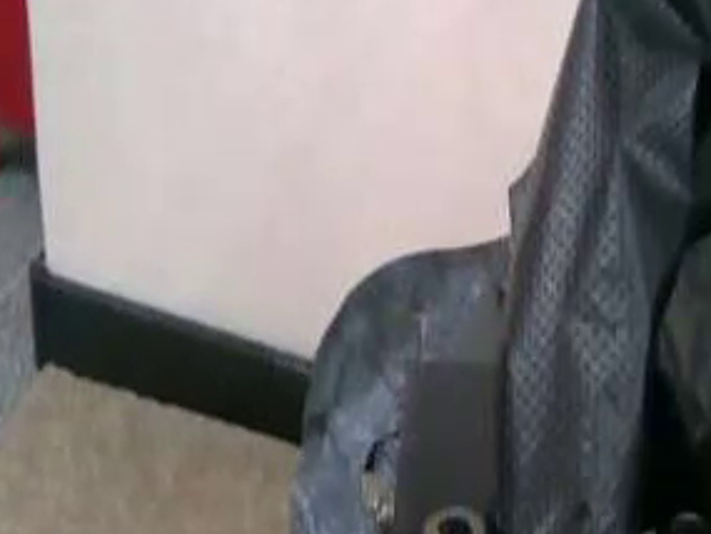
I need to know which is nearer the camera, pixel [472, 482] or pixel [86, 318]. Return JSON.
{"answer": "pixel [472, 482]"}
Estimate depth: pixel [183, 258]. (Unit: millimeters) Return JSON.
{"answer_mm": 542}
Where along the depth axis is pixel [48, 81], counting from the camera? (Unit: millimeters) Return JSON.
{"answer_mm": 520}
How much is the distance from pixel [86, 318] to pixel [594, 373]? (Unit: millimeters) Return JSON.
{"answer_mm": 526}
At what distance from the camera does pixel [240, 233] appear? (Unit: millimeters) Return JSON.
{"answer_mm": 522}
